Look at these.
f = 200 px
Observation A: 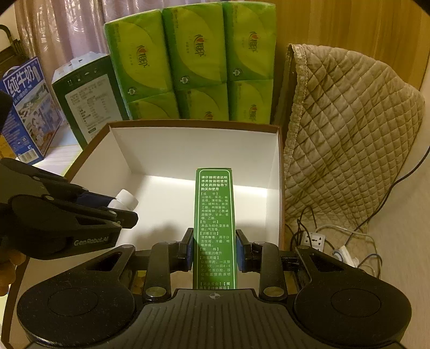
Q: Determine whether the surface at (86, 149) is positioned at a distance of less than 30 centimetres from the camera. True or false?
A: True
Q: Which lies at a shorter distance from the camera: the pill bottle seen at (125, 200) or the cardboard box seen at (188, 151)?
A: The pill bottle
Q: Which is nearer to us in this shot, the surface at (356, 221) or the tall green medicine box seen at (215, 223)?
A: The tall green medicine box seen at (215, 223)
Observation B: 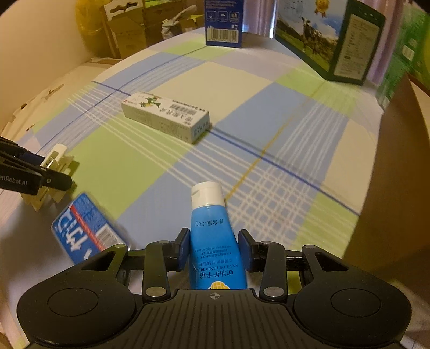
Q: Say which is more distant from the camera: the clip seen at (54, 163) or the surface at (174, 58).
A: The surface at (174, 58)
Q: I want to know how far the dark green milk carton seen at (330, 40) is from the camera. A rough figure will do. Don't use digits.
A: Twenty-six centimetres
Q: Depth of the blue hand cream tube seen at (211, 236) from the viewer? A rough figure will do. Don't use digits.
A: Twelve centimetres
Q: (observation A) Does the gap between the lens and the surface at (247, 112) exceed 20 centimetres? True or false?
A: True
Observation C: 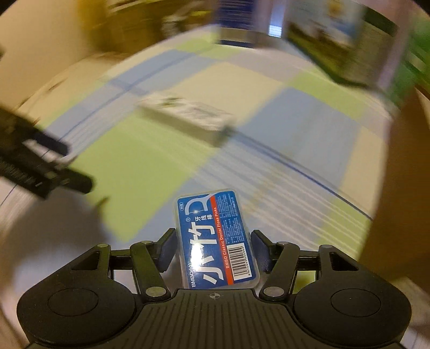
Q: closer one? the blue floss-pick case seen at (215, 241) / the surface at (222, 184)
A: The blue floss-pick case seen at (215, 241)
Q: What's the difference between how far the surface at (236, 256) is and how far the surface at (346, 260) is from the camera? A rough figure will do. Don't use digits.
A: Five centimetres
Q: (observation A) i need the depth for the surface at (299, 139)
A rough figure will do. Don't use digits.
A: Thirty-nine centimetres
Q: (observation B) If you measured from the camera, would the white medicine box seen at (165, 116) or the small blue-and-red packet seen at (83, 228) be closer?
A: The small blue-and-red packet
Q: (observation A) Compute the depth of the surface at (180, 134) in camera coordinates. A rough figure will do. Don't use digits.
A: Twenty-five centimetres
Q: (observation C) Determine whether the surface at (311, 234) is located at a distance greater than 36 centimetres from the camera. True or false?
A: False
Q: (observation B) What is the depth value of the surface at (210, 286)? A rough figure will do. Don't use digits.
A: Ten centimetres
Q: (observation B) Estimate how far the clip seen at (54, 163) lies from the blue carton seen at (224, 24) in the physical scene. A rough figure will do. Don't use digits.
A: Forty-two centimetres
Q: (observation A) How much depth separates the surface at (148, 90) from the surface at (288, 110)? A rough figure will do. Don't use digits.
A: Ten centimetres
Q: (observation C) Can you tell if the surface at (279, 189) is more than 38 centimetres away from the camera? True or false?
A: False
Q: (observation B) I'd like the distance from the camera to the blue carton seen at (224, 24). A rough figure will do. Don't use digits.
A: Thirty-four centimetres
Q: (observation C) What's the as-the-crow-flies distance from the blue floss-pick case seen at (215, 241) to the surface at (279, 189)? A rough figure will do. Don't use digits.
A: Ten centimetres
